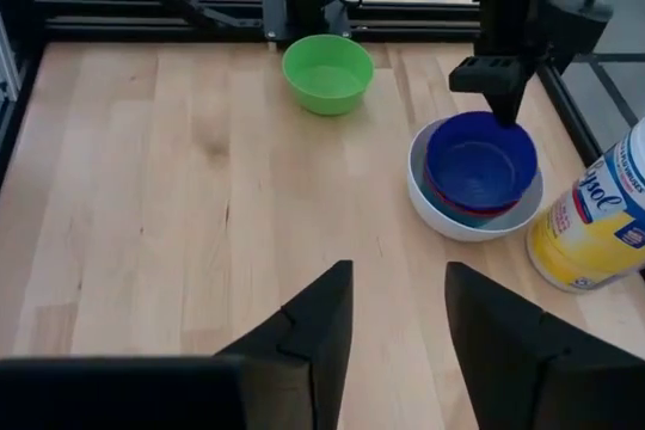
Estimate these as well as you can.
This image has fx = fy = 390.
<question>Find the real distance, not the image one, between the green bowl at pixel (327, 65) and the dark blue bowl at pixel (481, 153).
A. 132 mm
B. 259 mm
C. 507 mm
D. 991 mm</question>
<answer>B</answer>
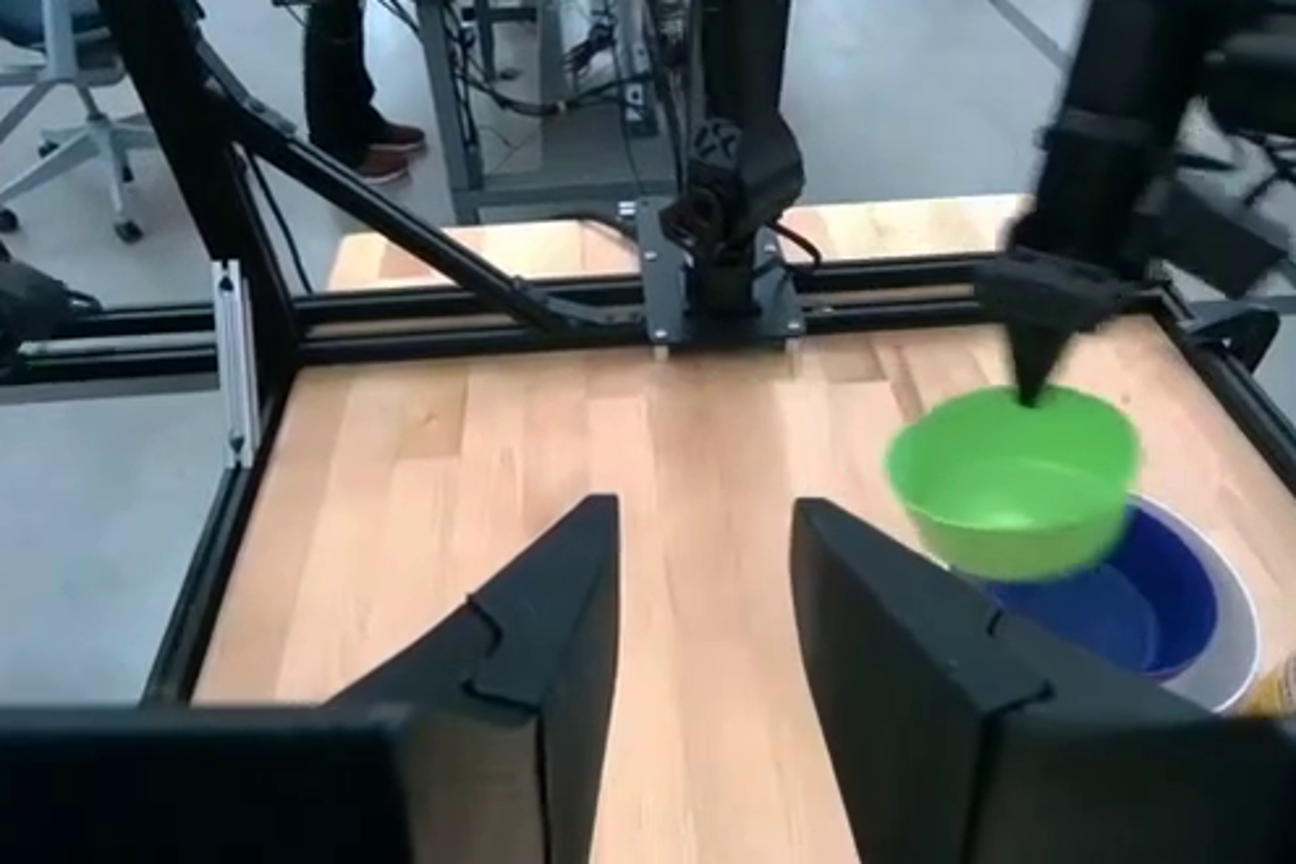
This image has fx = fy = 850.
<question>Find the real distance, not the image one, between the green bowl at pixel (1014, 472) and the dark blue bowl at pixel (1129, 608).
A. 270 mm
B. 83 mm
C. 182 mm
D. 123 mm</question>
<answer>D</answer>
